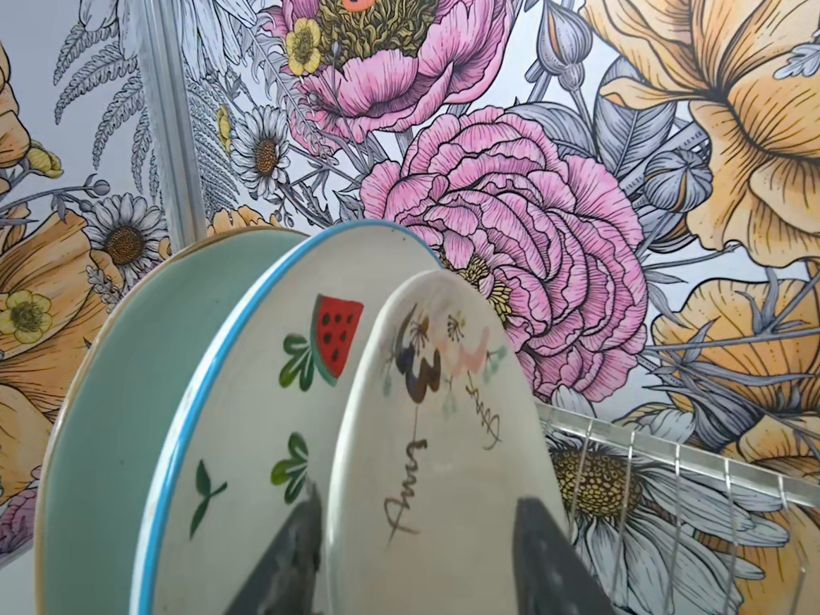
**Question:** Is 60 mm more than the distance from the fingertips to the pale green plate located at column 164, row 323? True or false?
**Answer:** False

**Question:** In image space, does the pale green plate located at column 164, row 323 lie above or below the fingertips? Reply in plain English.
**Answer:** The pale green plate located at column 164, row 323 appears above the fingertips in the photo.

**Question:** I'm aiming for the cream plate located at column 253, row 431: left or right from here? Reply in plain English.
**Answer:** That's left.

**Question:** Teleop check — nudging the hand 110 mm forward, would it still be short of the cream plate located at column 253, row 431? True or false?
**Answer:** False

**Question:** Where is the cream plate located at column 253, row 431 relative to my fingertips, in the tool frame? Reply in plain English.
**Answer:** Go 51 mm to the left, 29 mm down and 52 mm forward.

